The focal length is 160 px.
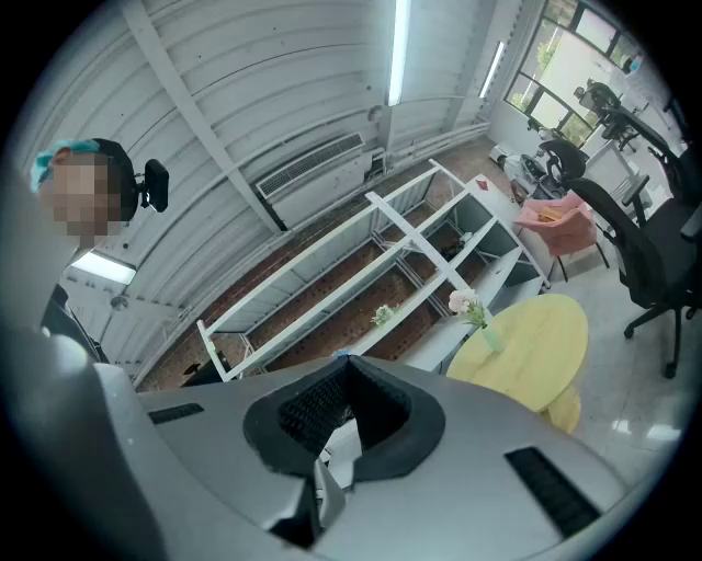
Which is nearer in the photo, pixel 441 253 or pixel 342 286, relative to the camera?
pixel 342 286

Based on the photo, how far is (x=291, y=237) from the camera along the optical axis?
200.2cm

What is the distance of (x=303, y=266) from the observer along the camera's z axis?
1447 millimetres

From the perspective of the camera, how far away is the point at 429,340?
56.79 inches

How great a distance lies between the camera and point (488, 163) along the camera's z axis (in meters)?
2.432

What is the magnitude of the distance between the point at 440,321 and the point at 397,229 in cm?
119.8

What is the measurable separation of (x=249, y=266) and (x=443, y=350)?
2.252 meters

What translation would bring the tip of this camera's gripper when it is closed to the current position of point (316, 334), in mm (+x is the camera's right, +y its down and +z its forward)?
(-377, 560, 1604)

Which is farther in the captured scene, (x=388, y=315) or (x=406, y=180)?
(x=406, y=180)

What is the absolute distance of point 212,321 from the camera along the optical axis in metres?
1.792

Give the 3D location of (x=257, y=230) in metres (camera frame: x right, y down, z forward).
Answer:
(-1.251, -0.624, 1.972)

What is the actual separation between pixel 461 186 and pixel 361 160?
3.834ft

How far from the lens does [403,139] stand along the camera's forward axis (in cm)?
217.9

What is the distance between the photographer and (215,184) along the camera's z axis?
1173 mm

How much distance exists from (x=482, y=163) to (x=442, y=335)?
3536mm

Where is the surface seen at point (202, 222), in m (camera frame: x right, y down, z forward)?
(-1.569, -0.577, 1.342)

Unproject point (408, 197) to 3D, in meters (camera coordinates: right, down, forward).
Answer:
(0.649, -0.924, 1.747)

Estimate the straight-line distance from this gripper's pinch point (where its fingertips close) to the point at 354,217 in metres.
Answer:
1.366

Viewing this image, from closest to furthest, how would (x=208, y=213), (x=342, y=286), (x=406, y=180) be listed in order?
(x=342, y=286), (x=208, y=213), (x=406, y=180)

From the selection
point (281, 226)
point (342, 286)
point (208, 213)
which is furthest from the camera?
point (281, 226)

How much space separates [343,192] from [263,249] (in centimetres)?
123.6

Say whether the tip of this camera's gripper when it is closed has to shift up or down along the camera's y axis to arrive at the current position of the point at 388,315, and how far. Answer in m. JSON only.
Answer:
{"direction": "down", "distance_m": 0.239}

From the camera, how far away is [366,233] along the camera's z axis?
71.94 inches

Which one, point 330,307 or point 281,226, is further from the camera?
point 281,226

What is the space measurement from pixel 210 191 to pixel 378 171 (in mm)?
2095

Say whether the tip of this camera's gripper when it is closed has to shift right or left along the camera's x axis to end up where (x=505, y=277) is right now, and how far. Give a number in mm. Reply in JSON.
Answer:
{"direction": "right", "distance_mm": 1371}

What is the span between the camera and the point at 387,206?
138.5cm
